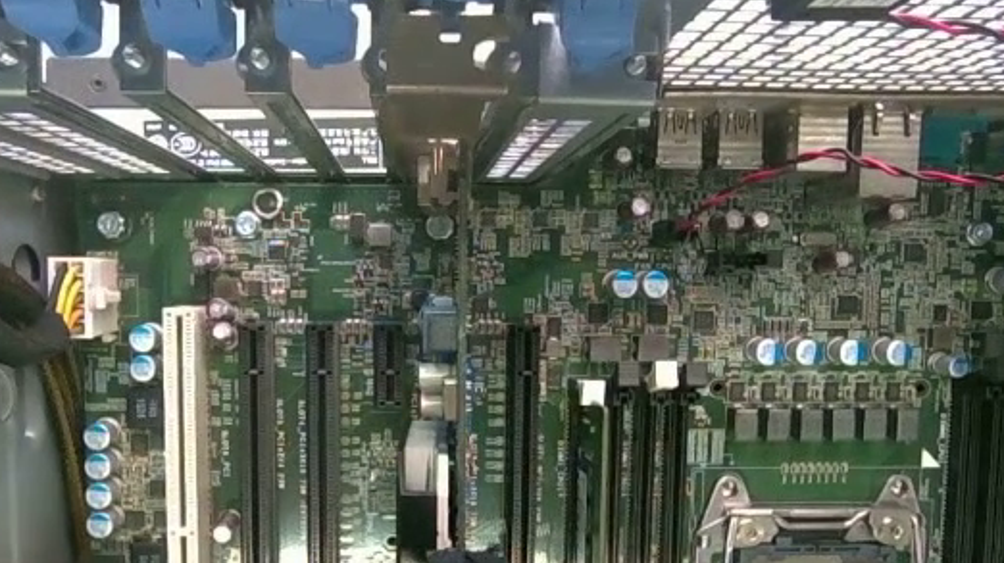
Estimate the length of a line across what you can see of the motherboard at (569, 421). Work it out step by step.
Actual span ≈ 27.5 cm
Edge pixels: (86, 396), (951, 442)
Span in the image = √((951 - 86)² + (442 - 396)²) = 866 px
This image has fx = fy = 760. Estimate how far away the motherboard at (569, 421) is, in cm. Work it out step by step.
Depth = focal length × actual span / span in the image = 760 × 27.5 / 866 = 24.1 cm
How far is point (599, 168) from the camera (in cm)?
23.2
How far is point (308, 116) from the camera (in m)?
0.148
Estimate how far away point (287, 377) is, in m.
0.234
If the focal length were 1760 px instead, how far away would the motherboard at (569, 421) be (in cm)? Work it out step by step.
Depth = focal length × actual span / span in the image = 1760 × 27.5 / 866 = 55.9 cm
